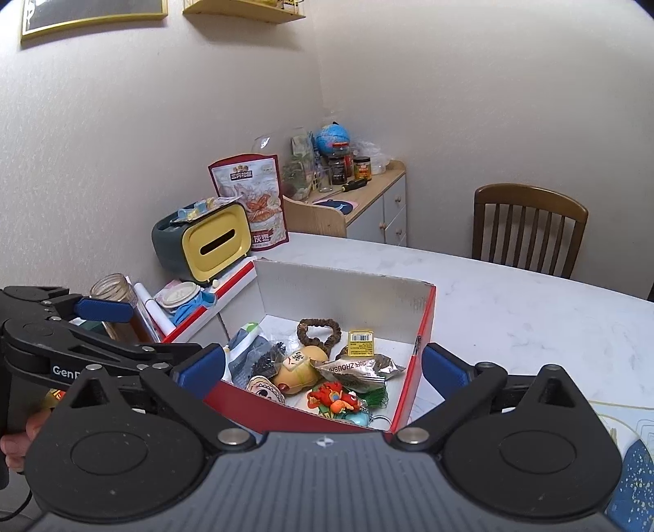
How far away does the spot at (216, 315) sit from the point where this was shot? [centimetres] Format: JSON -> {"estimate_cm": 40.1}
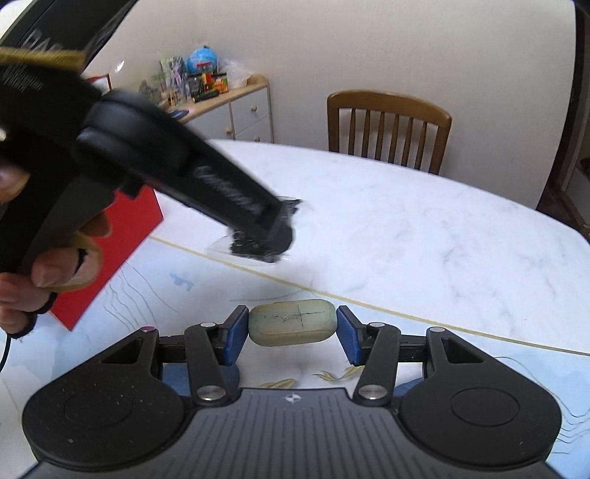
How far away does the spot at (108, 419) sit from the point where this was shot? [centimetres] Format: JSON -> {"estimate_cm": 3.9}
